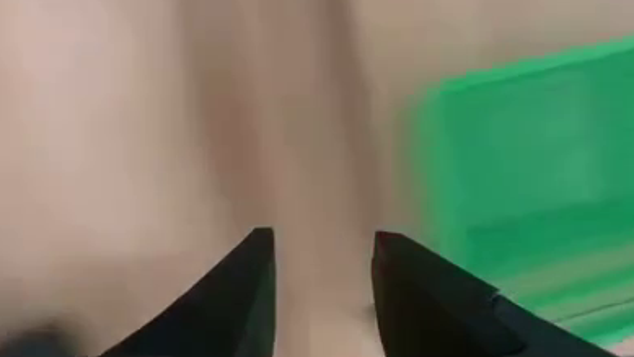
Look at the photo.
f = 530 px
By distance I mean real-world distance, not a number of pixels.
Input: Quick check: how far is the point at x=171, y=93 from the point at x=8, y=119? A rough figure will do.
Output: 8 cm
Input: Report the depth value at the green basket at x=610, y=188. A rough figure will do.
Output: 28 cm
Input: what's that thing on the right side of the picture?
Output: a green basket or tray
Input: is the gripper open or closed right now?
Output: it's open, with a gap between the two fingers.
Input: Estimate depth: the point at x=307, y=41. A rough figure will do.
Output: 27 cm
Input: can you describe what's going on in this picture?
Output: two black gripper fingers reach in from the bottom over a blurry, light brownish surface. a green container, like a basket or tray, sits on the right and runs out of frame. there's also a dark blurry shape in the bottom left corner.
